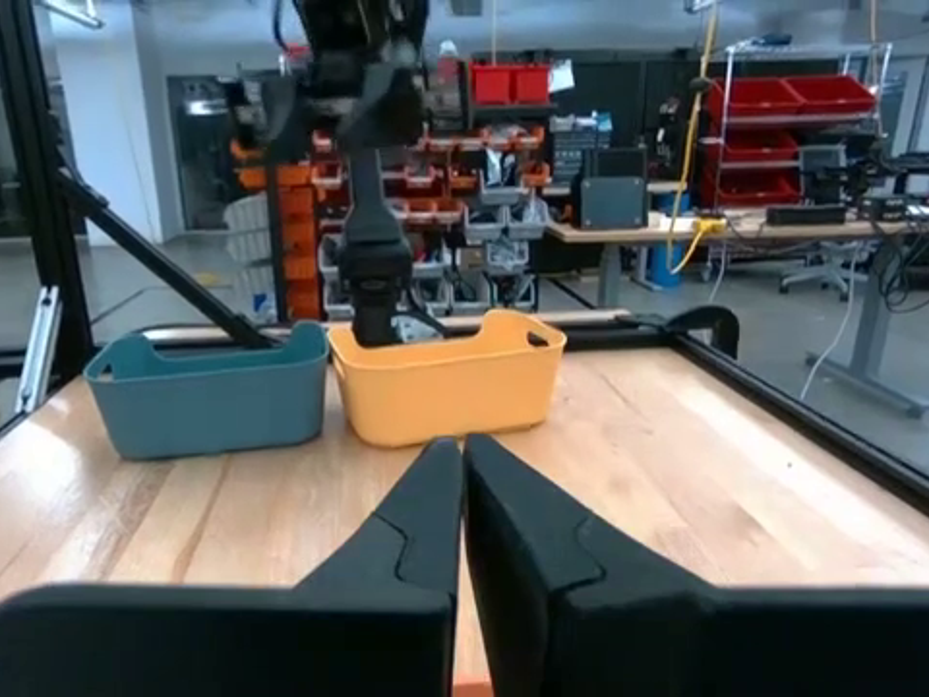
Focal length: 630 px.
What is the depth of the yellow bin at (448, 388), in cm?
54.7
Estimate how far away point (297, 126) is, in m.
0.45
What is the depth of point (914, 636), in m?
0.04
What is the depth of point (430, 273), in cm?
237.8
